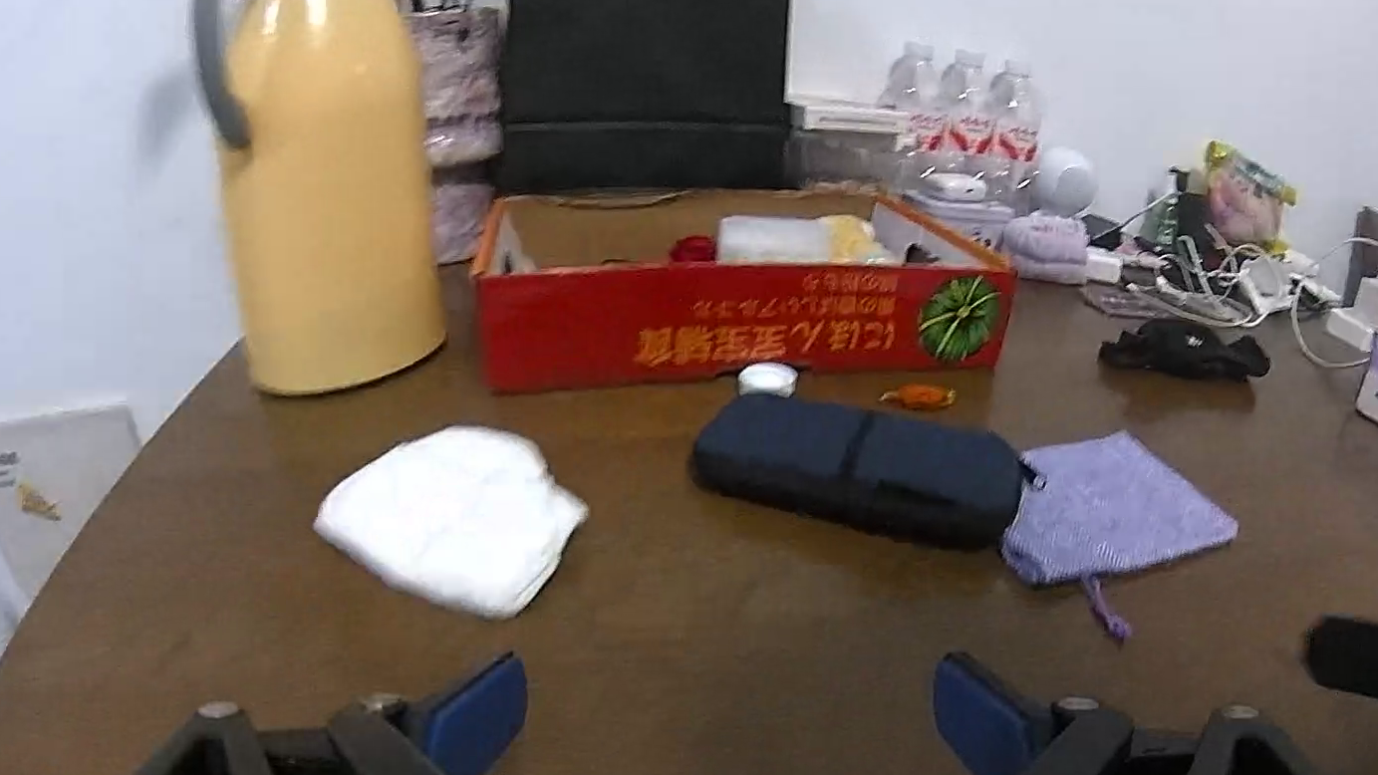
Camera-wise, the lilac drawstring pouch at (1117, 511) or the wooden table at (733, 645), which is closer? -> In this photo, of the lilac drawstring pouch at (1117, 511) and the wooden table at (733, 645), the one closer to the camera is the wooden table.
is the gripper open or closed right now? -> it's open
distance the dark blue zip case at (858, 471) and the orange wrapped candy at (918, 393) -> The actual distance between the dark blue zip case at (858, 471) and the orange wrapped candy at (918, 393) is close to 12.9 cm.
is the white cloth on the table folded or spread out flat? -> the white cloth is folded up.
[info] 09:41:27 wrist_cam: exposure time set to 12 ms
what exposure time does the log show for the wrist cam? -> 12 ms
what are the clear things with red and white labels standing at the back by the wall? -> they're clear plastic bottles.
